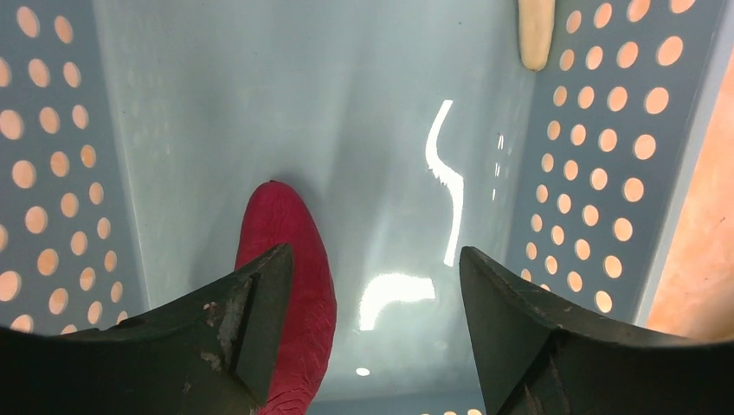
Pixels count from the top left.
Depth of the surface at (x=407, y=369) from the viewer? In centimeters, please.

22.5 cm

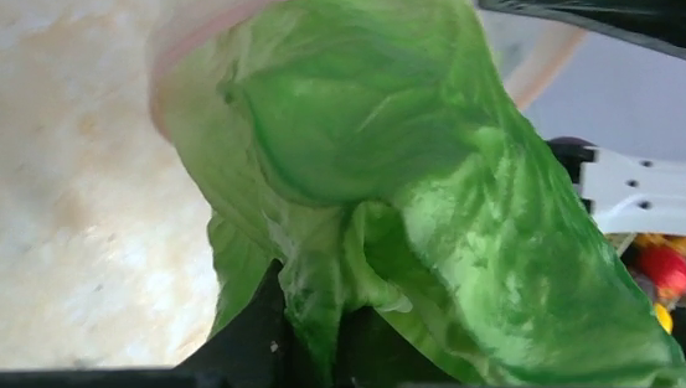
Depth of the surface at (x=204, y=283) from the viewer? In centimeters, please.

34.6 cm

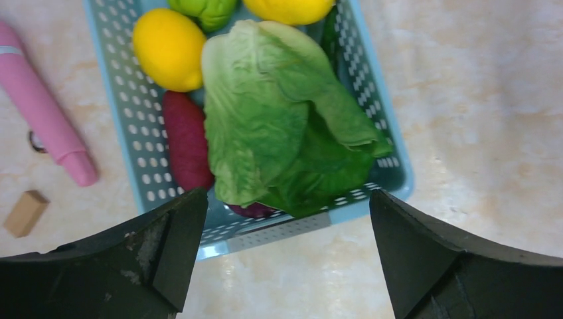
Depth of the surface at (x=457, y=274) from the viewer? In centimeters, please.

7.2 cm

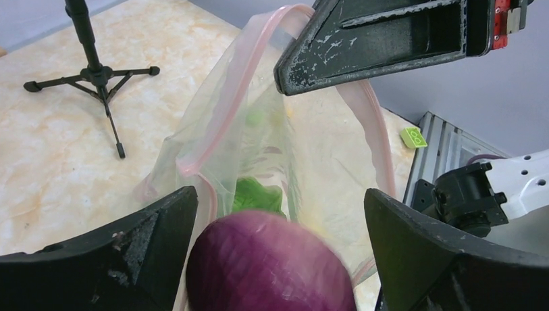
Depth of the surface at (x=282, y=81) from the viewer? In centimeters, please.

12.5 cm

